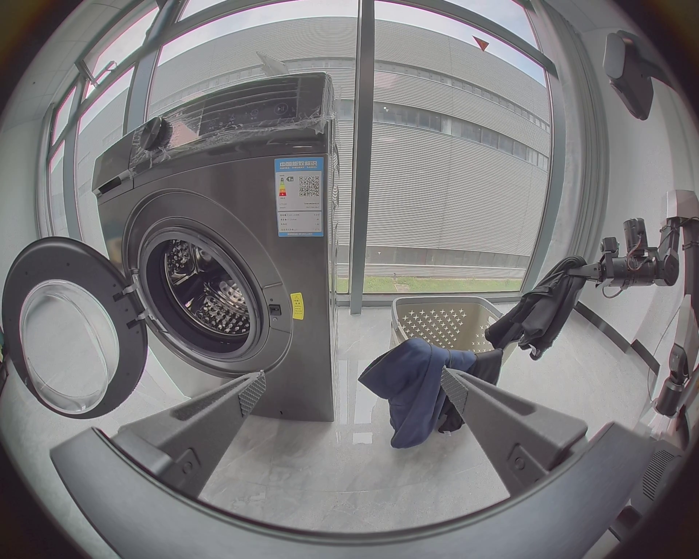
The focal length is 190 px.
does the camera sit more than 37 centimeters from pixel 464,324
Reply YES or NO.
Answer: YES
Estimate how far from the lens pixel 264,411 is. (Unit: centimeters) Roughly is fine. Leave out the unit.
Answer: 50
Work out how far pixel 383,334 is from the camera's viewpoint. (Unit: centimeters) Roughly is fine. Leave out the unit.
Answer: 97
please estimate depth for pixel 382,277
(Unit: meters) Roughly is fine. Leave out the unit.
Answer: 1.20
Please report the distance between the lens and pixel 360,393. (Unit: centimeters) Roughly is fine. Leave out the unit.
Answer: 65
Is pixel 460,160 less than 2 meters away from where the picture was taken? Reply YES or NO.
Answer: YES
